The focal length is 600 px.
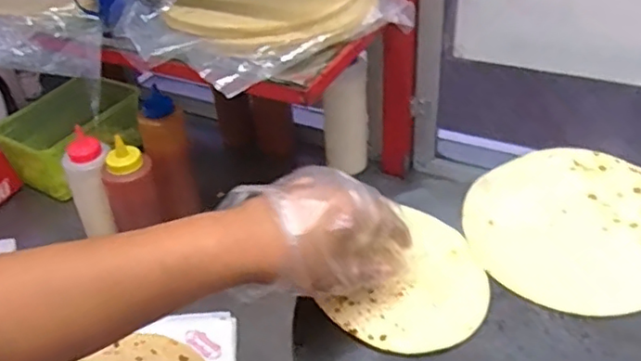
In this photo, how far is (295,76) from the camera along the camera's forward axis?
1.916 feet

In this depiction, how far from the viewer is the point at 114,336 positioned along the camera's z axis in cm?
41.9

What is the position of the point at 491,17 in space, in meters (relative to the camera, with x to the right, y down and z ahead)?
(0.199, -0.195, 0.748)

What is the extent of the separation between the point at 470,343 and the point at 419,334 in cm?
3.8

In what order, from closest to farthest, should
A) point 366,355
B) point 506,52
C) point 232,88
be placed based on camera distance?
point 366,355, point 232,88, point 506,52

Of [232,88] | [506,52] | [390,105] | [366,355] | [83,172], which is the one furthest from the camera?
[390,105]

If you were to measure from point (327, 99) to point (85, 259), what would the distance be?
21.02 inches

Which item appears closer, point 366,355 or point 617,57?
point 366,355

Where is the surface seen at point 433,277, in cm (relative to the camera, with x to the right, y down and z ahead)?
(9.4, 8.2, 54.3)

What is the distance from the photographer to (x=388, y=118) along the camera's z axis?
88.3cm

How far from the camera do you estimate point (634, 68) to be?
0.709m

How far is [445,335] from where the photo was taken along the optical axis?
1.655 feet

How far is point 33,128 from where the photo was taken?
1024 mm

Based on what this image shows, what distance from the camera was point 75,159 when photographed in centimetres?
67.2

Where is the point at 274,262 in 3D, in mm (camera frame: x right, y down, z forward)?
(-34, 57, 425)

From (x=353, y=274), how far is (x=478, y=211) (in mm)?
178

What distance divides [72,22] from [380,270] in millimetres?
489

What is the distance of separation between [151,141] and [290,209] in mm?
376

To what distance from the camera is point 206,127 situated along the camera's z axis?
1.040m

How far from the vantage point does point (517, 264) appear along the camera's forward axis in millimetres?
553

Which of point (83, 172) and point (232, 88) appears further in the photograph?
point (83, 172)

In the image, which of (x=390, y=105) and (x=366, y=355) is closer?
(x=366, y=355)

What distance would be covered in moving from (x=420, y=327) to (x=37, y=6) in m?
0.582
